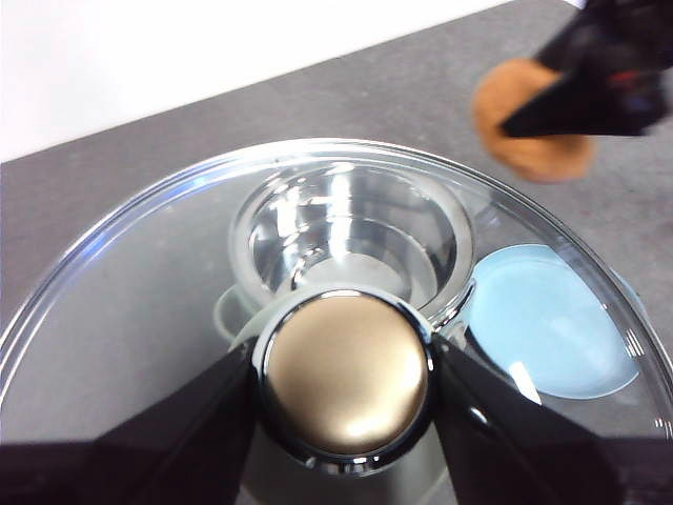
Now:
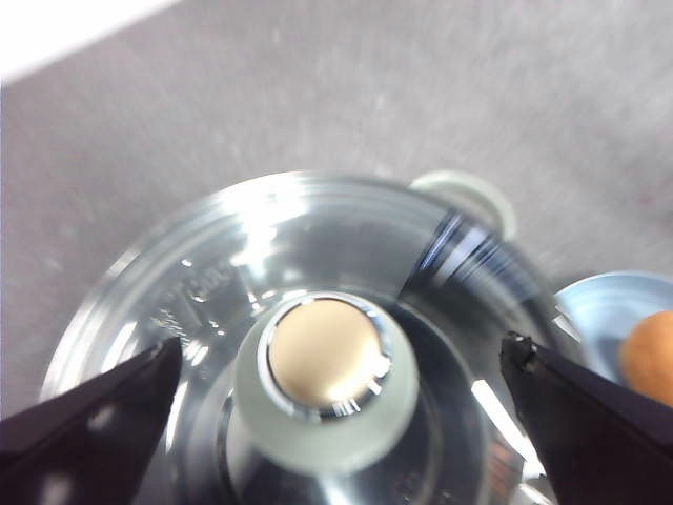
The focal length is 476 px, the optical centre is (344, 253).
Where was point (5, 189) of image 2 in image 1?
[189, 157]
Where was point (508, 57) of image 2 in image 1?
hidden
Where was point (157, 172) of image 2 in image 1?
hidden
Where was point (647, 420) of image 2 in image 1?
on the gripper
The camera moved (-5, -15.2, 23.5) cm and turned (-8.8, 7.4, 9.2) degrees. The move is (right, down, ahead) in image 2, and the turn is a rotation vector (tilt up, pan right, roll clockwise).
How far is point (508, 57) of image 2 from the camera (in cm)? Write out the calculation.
In image 1: hidden, so can't triangulate
Estimated depth ≈ 54.3 cm
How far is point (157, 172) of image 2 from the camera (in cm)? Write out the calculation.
In image 1: hidden, so can't triangulate
Estimated depth ≈ 44.9 cm
